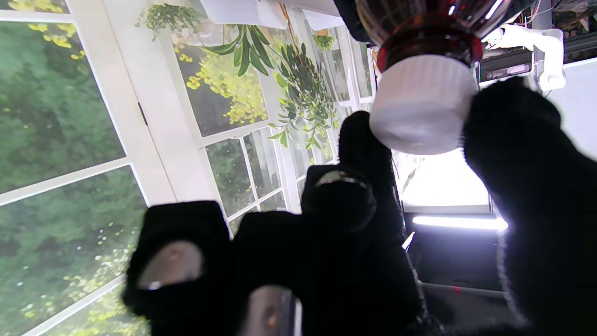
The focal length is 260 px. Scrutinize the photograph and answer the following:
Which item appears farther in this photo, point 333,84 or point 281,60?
point 333,84

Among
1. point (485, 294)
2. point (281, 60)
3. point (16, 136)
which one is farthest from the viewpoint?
point (485, 294)

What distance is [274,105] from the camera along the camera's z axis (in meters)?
0.678

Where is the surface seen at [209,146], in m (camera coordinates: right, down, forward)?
(-0.180, -0.043, 0.523)

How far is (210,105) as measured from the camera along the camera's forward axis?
522 mm

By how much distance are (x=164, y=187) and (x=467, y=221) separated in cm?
368.9

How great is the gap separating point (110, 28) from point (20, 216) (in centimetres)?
28.7

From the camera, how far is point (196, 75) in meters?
0.497

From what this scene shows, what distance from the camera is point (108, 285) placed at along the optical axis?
1.290 ft

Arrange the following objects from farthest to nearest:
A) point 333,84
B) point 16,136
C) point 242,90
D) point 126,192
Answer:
point 333,84 > point 242,90 > point 126,192 > point 16,136

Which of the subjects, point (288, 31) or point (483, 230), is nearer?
point (288, 31)

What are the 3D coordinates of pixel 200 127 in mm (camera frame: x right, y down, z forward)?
(-192, -81, 507)

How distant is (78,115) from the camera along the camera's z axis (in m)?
0.363

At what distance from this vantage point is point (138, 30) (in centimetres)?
42.1

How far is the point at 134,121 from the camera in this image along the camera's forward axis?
1.366ft

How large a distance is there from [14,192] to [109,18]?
0.900 ft

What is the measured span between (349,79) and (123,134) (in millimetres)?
933

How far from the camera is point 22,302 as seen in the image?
1.057 ft

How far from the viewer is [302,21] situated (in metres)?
0.818

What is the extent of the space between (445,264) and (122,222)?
12.675 ft

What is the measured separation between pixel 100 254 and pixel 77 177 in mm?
117

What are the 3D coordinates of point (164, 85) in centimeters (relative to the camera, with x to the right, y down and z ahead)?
(-23.5, -14.4, 45.1)

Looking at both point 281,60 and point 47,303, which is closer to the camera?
point 47,303
